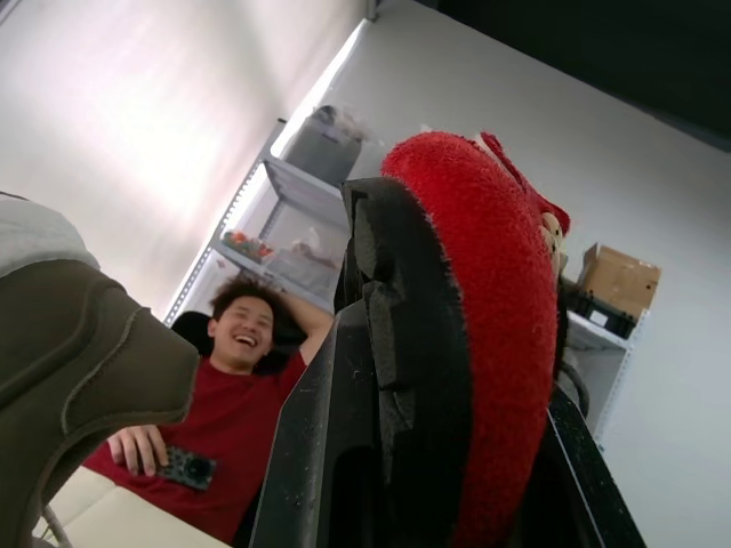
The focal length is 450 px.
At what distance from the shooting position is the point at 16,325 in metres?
0.140

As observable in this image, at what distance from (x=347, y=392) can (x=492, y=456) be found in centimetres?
2.1

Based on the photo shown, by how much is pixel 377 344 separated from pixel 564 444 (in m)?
0.031

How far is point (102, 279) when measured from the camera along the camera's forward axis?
0.171 meters

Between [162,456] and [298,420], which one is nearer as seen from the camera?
[298,420]

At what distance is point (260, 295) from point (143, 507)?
2.819ft

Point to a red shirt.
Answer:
[230, 424]

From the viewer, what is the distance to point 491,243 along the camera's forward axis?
5.8 cm

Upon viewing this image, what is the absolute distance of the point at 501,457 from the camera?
0.056 meters

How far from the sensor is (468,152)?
0.224 feet

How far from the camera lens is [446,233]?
61 millimetres

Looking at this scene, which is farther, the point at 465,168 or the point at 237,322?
the point at 237,322

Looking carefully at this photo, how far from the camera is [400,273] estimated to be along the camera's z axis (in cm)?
6.0

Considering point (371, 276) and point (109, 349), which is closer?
point (371, 276)

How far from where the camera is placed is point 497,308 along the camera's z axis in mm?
57

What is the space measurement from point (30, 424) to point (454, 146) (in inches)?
5.94

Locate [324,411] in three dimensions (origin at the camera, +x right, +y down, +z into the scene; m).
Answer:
(-0.006, 0.019, 0.063)

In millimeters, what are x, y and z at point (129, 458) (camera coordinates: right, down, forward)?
(-449, 346, 830)
